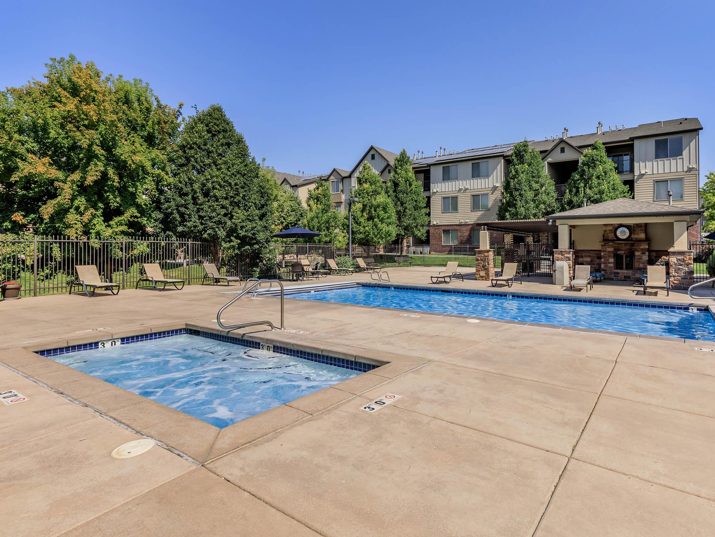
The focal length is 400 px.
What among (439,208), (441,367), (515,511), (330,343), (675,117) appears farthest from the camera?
(439,208)

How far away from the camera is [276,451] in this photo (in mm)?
2969

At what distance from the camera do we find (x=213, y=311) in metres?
9.99

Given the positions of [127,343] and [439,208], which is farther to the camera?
[439,208]

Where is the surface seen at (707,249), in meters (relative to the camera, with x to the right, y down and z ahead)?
(20.09, -1.06, 22.49)

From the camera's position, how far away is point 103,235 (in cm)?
1889

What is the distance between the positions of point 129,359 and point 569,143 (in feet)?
117

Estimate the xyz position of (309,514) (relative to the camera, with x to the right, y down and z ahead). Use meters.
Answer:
(-0.27, 1.37, 2.22)

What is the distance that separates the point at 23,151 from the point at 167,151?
6.00 m

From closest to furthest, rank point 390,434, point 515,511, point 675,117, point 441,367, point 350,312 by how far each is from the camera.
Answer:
1. point 515,511
2. point 390,434
3. point 441,367
4. point 350,312
5. point 675,117

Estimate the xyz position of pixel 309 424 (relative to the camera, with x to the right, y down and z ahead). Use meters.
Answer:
(-0.42, 1.36, 3.44)

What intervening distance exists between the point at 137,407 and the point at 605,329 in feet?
33.2

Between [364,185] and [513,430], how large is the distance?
28.6 meters

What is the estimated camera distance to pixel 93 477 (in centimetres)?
262

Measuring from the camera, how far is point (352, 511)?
224 cm

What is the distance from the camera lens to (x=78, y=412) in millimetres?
3715

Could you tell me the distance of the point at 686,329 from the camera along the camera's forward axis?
884 centimetres

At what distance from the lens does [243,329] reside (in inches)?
296

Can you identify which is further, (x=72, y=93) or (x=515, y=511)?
(x=72, y=93)

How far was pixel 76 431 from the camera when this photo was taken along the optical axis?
3298mm

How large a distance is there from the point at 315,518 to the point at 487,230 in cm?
1879

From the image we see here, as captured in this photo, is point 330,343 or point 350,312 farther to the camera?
point 350,312

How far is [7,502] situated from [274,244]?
1865 centimetres
